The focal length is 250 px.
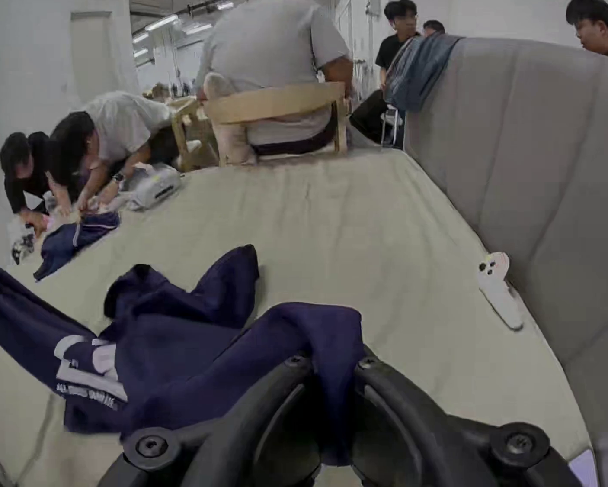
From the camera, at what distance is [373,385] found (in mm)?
72

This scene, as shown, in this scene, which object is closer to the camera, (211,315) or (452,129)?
(211,315)

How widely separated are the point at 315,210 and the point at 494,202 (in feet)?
1.216

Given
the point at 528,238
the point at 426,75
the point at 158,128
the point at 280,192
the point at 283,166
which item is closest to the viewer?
the point at 528,238

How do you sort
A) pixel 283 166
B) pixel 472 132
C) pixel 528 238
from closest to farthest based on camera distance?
pixel 528 238 < pixel 472 132 < pixel 283 166

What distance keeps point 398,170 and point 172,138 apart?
111.0cm

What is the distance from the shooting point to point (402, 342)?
294 mm

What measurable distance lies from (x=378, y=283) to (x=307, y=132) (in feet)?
2.232

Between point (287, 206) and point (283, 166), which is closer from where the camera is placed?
point (287, 206)

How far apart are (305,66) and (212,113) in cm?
36.4

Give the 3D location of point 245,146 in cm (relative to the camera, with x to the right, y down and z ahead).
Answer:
(-22.6, -35.9, 86.1)

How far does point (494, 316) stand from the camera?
28.5 centimetres

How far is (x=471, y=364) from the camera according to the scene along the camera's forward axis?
0.802 ft

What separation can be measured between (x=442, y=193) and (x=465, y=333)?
0.395m

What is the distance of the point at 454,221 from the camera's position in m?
0.461

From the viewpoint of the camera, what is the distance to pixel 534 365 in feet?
0.680

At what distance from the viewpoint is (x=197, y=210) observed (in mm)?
630

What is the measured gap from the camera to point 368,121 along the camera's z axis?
1735 mm

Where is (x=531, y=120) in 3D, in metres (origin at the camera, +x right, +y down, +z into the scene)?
(0.300, -0.169, 0.203)

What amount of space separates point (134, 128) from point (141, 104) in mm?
149

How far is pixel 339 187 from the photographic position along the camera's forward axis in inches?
24.63

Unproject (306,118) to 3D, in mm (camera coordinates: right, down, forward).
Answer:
(-1, -442, 801)

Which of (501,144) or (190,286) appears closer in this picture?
(501,144)
